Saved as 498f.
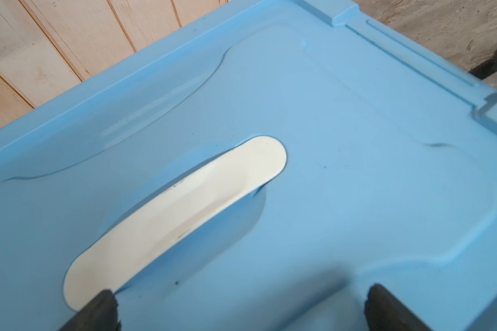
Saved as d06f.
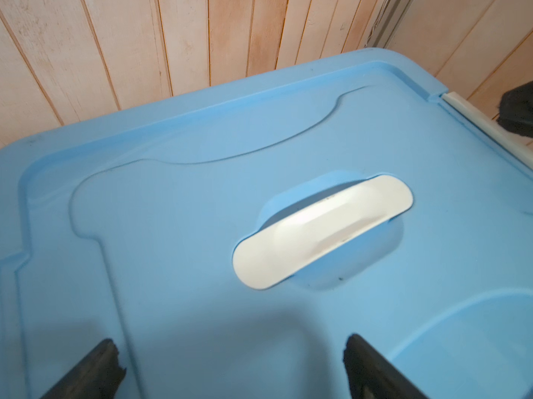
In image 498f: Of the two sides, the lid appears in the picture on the right.
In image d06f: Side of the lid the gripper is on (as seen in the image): right
